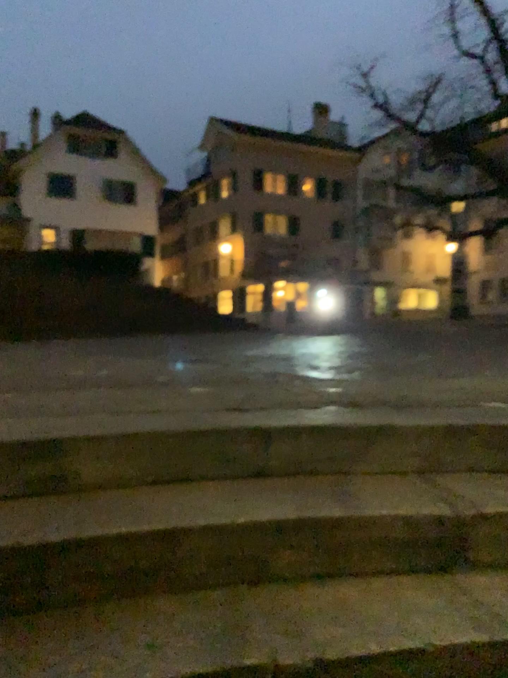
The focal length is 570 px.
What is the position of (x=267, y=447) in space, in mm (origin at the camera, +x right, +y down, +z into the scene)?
(45, 360, 1774)

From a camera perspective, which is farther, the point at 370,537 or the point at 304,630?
the point at 370,537

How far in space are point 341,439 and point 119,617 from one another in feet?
2.84

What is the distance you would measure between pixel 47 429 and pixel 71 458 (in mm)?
128

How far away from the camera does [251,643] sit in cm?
111

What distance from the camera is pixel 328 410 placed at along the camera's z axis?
188 centimetres

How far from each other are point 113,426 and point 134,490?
0.22m

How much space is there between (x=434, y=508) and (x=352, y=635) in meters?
0.46

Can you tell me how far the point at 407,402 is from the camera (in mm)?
2166

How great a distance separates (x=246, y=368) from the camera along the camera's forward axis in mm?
3684

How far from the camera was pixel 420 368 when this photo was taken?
3.41 metres

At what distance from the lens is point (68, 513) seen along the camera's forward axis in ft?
4.48

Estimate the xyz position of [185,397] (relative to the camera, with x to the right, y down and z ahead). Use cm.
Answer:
(-27, 26, 227)

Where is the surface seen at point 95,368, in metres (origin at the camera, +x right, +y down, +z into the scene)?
(-1.02, 0.24, 3.70)

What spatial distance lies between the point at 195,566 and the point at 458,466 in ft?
2.94

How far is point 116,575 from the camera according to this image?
4.24ft

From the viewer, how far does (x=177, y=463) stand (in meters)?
1.67

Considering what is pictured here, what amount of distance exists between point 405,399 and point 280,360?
1932mm

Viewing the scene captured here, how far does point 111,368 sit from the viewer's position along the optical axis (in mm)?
3711

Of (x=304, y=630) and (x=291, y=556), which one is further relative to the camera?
(x=291, y=556)
